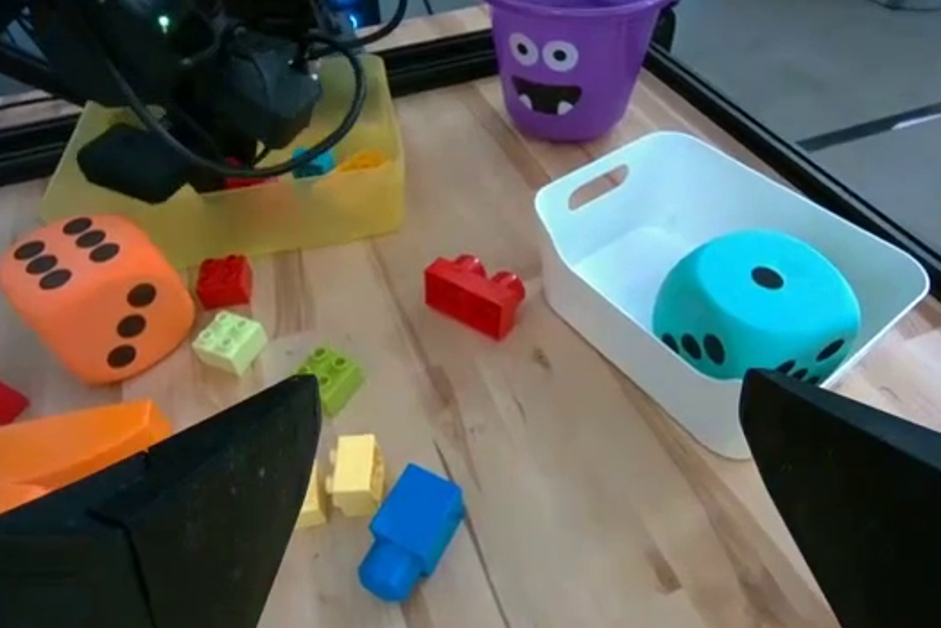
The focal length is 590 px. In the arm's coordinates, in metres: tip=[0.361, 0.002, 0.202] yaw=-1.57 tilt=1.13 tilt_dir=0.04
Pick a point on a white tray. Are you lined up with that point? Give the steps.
White tray: pixel (690, 198)
Spot straight below the gripper: below the picture
Offset right in the picture ≈ 0.122 m
Offset up in the picture ≈ 0.296 m
Picture right, in the arm's axes = (cos(yaw), sin(yaw)) = (cos(-1.57), sin(-1.57)) = (0.001, -1.000)
Picture up, in the arm's axes = (-sin(yaw), cos(yaw)) = (1.000, 0.001)
Move = offset right × picture right + offset up × picture up = 0.122 × (0.001, -1.000) + 0.296 × (1.000, 0.001) = (0.296, -0.122) m
Target = tip + move = (0.361, 0.002) + (0.296, -0.122) = (0.657, -0.120) m
Distance to move = √(0.296² + (-0.122)²) = 0.320 m
Lined up (within 0.02 m)? 0.320 ≥ 0.02, so no
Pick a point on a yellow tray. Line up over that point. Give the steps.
Yellow tray: pixel (343, 207)
Spot straight below the gripper: below the picture
Offset right in the picture ≈ -0.137 m
Offset up in the picture ≈ 0.292 m
Picture right, in the arm's axes = (cos(yaw), sin(yaw)) = (cos(-1.57), sin(-1.57)) = (0.001, -1.000)
Picture up, in the arm's axes = (-sin(yaw), cos(yaw)) = (1.000, 0.001)
Move = offset right × picture right + offset up × picture up = -0.137 × (0.001, -1.000) + 0.292 × (1.000, 0.001) = (0.292, 0.137) m
Target = tip + move = (0.361, 0.002) + (0.292, 0.137) = (0.653, 0.139) m
Distance to move = √(0.292² + 0.137²) = 0.323 m
Already lined up (within 0.02 m)? 0.323 ≥ 0.02, so no
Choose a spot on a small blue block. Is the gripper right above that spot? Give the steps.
Small blue block: pixel (418, 515)
Spot straight below the gripper: below the picture
Offset right in the picture ≈ -0.061 m
Offset up in the picture ≈ 0.059 m
Picture right, in the arm's axes = (cos(yaw), sin(yaw)) = (cos(-1.57), sin(-1.57)) = (0.001, -1.000)
Picture up, in the arm's axes = (-sin(yaw), cos(yaw)) = (1.000, 0.001)
Move = offset right × picture right + offset up × picture up = -0.061 × (0.001, -1.000) + 0.059 × (1.000, 0.001) = (0.059, 0.061) m
Target = tip + move = (0.361, 0.002) + (0.059, 0.061) = (0.420, 0.063) m
Distance to move = √(0.059² + 0.061²) = 0.085 m
Lined up (within 0.02 m)? 0.085 ≥ 0.02, so no
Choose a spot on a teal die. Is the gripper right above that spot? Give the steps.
Teal die: pixel (757, 305)
Spot straight below the gripper: below the picture
Offset right in the picture ≈ 0.112 m
Offset up in the picture ≈ 0.141 m
Picture right, in the arm's axes = (cos(yaw), sin(yaw)) = (cos(-1.57), sin(-1.57)) = (0.001, -1.000)
Picture up, in the arm's axes = (-sin(yaw), cos(yaw)) = (1.000, 0.001)
Move = offset right × picture right + offset up × picture up = 0.112 × (0.001, -1.000) + 0.141 × (1.000, 0.001) = (0.141, -0.112) m
Target = tip + move = (0.361, 0.002) + (0.141, -0.112) = (0.502, -0.110) m
Distance to move = √(0.141² + (-0.112)²) = 0.180 m
Lined up (within 0.02 m)? 0.180 ≥ 0.02, so no
